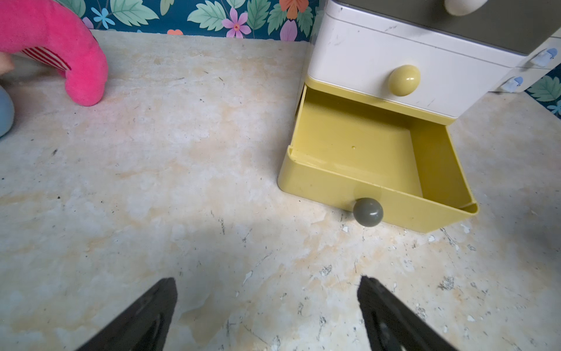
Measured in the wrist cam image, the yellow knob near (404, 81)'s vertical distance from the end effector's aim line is 0.08 m up.
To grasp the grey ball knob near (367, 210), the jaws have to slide right.
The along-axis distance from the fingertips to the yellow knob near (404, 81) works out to 0.16 m.
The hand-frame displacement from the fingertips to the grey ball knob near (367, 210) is 0.10 m right, 0.03 m down and 0.10 m forward.
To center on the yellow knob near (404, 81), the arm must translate right.
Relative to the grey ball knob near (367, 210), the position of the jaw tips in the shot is lower.
